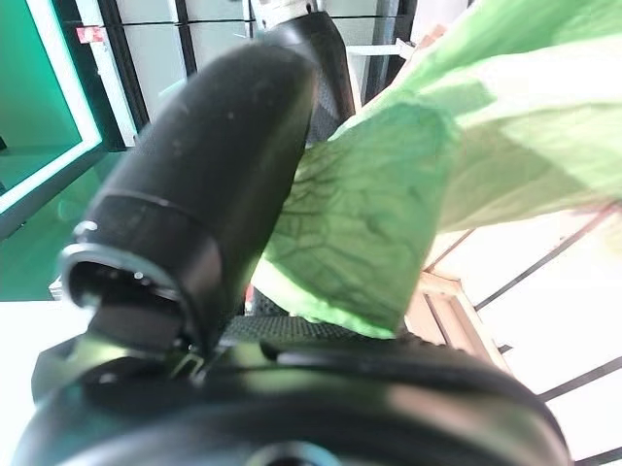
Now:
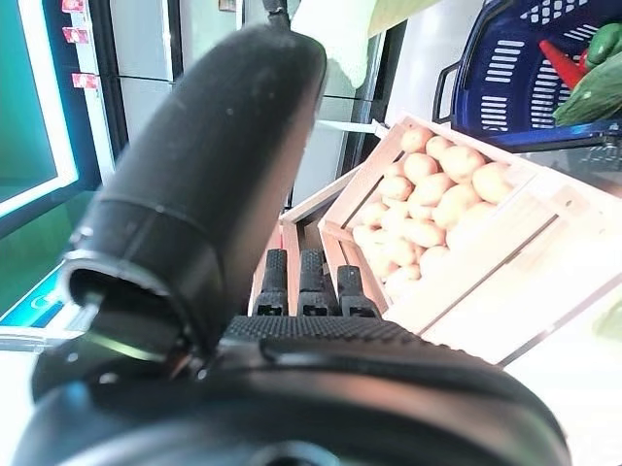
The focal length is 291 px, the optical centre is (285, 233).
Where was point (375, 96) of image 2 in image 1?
[399, 11]
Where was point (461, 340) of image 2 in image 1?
[495, 248]
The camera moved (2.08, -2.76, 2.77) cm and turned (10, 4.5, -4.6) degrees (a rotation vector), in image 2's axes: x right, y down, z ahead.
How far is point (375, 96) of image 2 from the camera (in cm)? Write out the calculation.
In image 1: (399, 11)
Lens distortion: small
Corrected for the turn = (399, 11) rotated by (-10, -4.5, 4.6) degrees = (377, 94)
Parallax in x = 377 - 375 = 2 px, too small to triangulate
Depth by eye ≈ 150.2 cm
